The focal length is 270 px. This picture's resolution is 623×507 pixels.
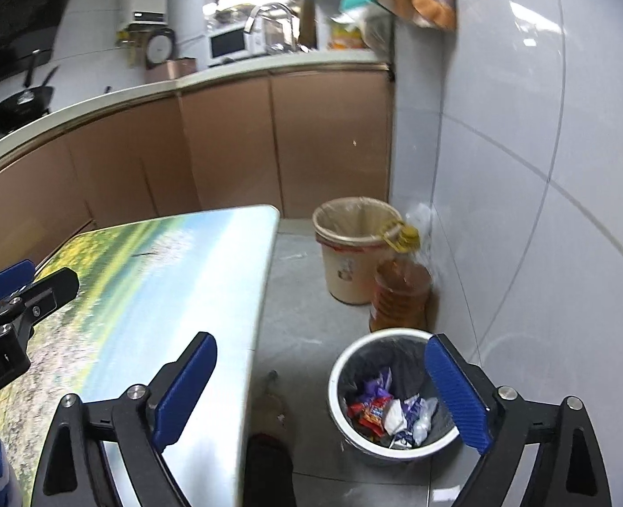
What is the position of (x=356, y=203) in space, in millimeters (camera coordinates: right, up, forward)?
(153, 170, 905)

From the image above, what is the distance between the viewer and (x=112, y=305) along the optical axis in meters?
0.304

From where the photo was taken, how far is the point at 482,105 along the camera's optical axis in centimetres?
37.6

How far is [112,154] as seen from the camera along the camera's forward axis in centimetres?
71.0

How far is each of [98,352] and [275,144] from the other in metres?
0.980

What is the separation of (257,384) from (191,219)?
460 millimetres

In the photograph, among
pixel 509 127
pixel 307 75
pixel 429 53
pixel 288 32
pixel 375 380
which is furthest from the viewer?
pixel 288 32

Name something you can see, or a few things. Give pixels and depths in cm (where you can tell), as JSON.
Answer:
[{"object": "dark wok", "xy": [22, 106]}, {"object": "wrappers", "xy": [392, 413], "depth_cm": 44.3}, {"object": "microwave", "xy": [231, 46], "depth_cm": 122.0}, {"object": "oil jug", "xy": [400, 294], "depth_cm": 63.2}, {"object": "beige bin", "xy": [350, 250], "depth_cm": 73.5}]

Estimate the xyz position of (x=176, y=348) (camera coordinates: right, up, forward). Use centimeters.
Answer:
(-14.2, -9.8, 24.8)

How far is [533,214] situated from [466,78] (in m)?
0.389

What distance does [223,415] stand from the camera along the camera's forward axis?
18.9 centimetres

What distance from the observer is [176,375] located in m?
0.073

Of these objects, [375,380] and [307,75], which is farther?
[307,75]

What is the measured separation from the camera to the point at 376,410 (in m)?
0.441

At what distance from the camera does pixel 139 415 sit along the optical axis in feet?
0.178

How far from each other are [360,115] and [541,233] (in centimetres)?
83.1

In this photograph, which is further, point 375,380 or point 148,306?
point 375,380

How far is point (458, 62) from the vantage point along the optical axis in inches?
18.06
